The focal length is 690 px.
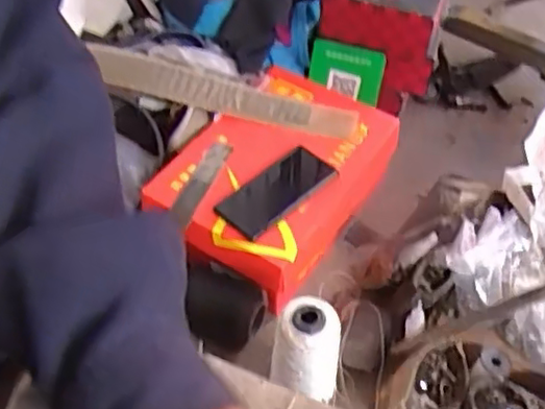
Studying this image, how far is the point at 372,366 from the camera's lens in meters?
0.823

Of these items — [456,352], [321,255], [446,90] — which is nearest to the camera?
[456,352]

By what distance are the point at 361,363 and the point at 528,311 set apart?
20.5 cm

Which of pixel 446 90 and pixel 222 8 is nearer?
pixel 222 8

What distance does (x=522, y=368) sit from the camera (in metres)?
0.758

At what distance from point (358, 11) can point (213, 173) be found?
29.8 cm

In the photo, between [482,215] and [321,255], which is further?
[321,255]

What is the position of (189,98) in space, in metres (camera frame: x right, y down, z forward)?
(-0.107, -0.137, 0.902)

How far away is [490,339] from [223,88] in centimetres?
45.6

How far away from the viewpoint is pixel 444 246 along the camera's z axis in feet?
2.599

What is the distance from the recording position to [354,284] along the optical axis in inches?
35.10

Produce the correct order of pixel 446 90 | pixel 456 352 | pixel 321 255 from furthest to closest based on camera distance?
pixel 446 90 > pixel 321 255 > pixel 456 352

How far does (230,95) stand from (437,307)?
0.377m

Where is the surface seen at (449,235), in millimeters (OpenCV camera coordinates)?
(212, 37, 819)

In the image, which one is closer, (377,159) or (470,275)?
(470,275)

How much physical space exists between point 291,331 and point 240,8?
1.555ft

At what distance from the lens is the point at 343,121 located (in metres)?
0.918

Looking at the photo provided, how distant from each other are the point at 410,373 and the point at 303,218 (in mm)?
219

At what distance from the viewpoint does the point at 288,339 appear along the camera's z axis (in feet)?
2.275

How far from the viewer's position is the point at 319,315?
695 mm

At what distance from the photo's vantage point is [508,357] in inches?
30.07

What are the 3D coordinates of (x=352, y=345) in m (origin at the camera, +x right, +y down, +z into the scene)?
(0.097, 0.170, 0.832)

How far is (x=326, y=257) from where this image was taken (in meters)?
0.905
